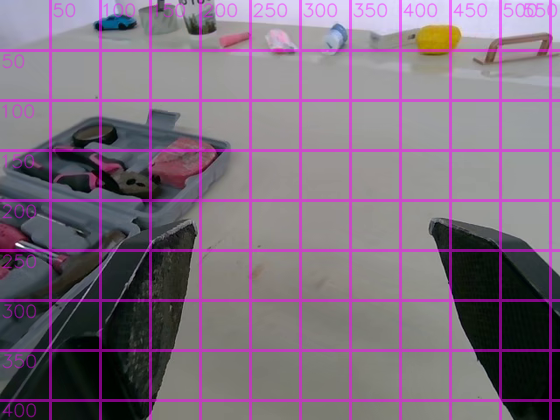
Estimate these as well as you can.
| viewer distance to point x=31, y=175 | 32 centimeters |
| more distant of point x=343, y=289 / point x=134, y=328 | point x=343, y=289 |
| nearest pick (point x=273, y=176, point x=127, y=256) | point x=127, y=256 |
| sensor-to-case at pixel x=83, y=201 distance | 28 centimeters |
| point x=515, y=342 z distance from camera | 7 centimeters |
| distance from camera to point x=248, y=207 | 29 centimeters |
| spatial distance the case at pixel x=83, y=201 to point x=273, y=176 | 16 centimeters |
